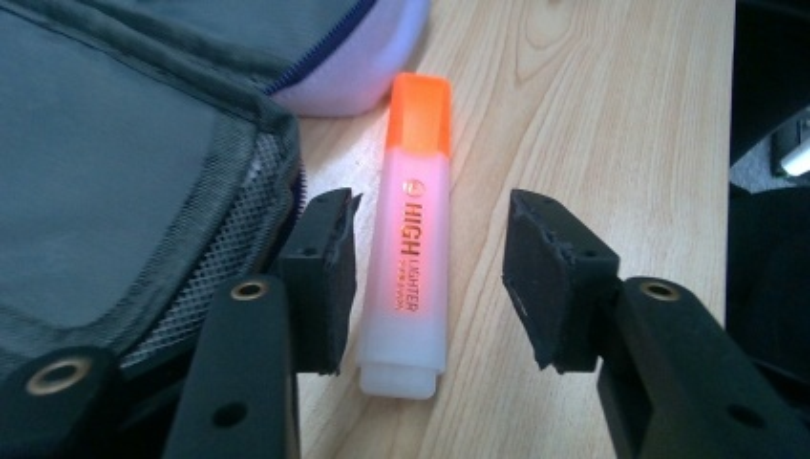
Operator: is the highlighter thinner than 1 cm across
Robot: No
Operator: What is the depth value of the highlighter? Reply in plain English.
Robot: Roughly 11.7 cm from the viewpoint.
